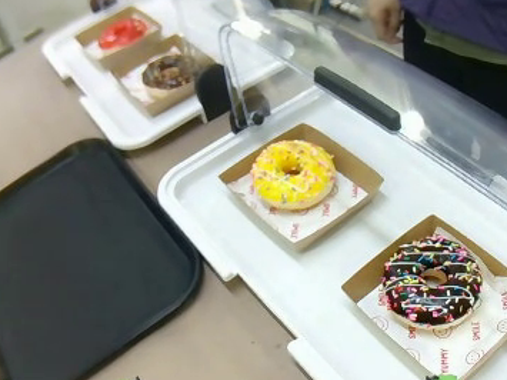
The black tray appears at a camera distance of 56.4 cm.
For the yellow donut at (294,172), the width is 9.1 cm.
The yellow donut at (294,172) has a depth from the camera of 57.4 cm.
The width of the sprinkled donut at (430,280) is 9.1 cm.
